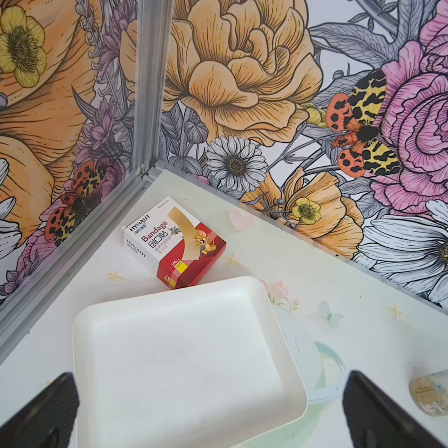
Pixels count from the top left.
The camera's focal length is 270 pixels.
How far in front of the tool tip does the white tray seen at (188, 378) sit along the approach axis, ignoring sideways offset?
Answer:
Approximately 17.9 centimeters.
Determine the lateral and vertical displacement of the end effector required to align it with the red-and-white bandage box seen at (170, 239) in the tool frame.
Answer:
Left 6.9 centimeters; down 11.1 centimeters.
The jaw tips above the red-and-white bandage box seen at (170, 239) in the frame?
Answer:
No.
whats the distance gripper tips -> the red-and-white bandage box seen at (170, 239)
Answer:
Approximately 34.1 centimeters.
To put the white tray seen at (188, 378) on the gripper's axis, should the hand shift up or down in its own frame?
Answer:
Down.
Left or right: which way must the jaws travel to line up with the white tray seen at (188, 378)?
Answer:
Left.
